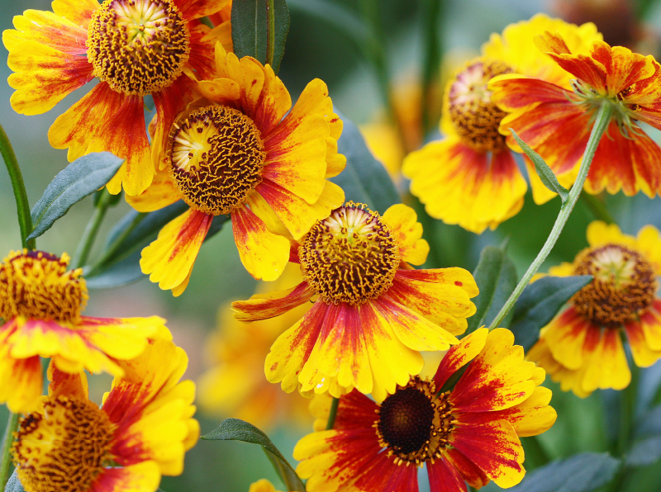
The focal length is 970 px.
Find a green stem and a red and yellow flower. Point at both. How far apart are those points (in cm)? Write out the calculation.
Green stem: at (563, 210), depth ≈ 17.9 cm
Red and yellow flower: at (244, 169), depth ≈ 18.7 cm
Offset across the image ≈ 6.0 cm
Depth offset = 18.7 - 17.9 = 0.8 cm
Distance = √(offset across the image² + depth offset²) = √(6.0² + 0.8²) = 6.1 cm
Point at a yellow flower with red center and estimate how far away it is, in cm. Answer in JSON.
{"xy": [363, 305], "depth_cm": 18.6}
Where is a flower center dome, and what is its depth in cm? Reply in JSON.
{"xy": [216, 158], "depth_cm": 18.6}
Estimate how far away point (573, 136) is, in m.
0.208
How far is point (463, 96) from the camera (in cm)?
23.2
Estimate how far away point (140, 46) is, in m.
0.179
